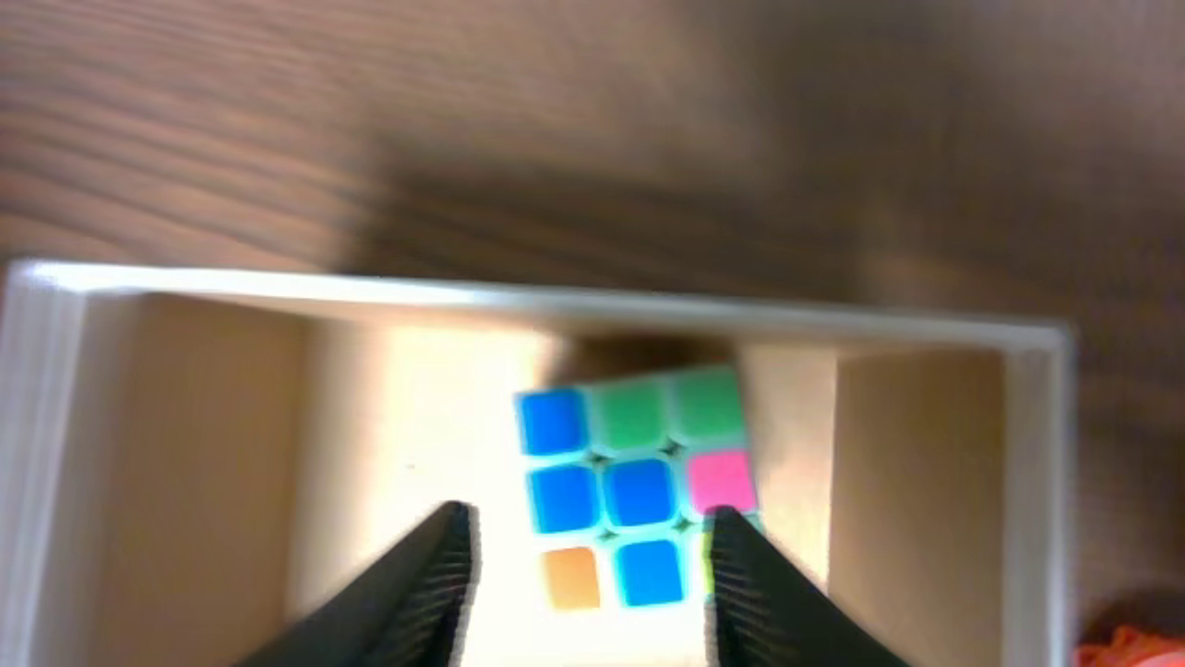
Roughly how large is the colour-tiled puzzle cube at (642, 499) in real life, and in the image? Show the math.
Physical size ≈ 5.3 cm
Opposite edges: (625, 380), (658, 602)
Apparent size = sqrt((658 - 625)^2 + (602 - 380)^2) = 224 px
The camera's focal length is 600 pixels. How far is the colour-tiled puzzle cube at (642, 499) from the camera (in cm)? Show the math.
Distance from the camera = focal length * physical size / apparent size = 600 * 5.3 / 224 = 14.2 cm
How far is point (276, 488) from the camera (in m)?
0.189
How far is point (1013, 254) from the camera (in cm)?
20.2
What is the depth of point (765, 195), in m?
0.208
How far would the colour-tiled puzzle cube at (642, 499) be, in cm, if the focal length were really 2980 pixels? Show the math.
Distance from the camera = focal length * physical size / apparent size = 2980 * 5.3 / 224 = 70.5 cm
